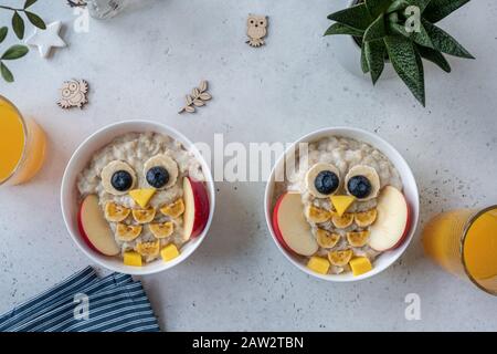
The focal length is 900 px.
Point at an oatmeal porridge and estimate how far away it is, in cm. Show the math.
Position in the image: (340, 207)
Opposite edges: (315, 271), (365, 143)
Span in the image = sqrt((365 - 315)**2 + (271 - 143)**2) = 137 px
Actual span ~ 13.5 cm
Distance from the camera = focal length * actual span / span in the image = 900 * 13.5 / 137 = 88.7 cm
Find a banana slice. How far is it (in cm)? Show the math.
Position in the image: (362, 183)
Opposite edges: (350, 168), (376, 196)
Span in the image = sqrt((376 - 350)**2 + (196 - 168)**2) = 38 px
Actual span ~ 3.6 cm
Distance from the camera = focal length * actual span / span in the image = 900 * 3.6 / 38 = 85.3 cm
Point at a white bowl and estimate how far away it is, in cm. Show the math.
Position in the image: (74, 195)
Opposite edges: (99, 129), (155, 272)
Span in the image = sqrt((155 - 99)**2 + (272 - 129)**2) = 154 px
Actual span ~ 15.1 cm
Distance from the camera = focal length * actual span / span in the image = 900 * 15.1 / 154 = 88.2 cm
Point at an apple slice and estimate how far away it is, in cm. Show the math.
Position in the image: (390, 220)
Opposite edges: (384, 250), (395, 188)
Span in the image = sqrt((395 - 384)**2 + (250 - 188)**2) = 63 px
Actual span ~ 6.1 cm
Distance from the camera = focal length * actual span / span in the image = 900 * 6.1 / 63 = 87.1 cm
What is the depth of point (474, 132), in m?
0.94
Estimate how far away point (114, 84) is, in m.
0.94
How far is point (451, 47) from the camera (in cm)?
82.6
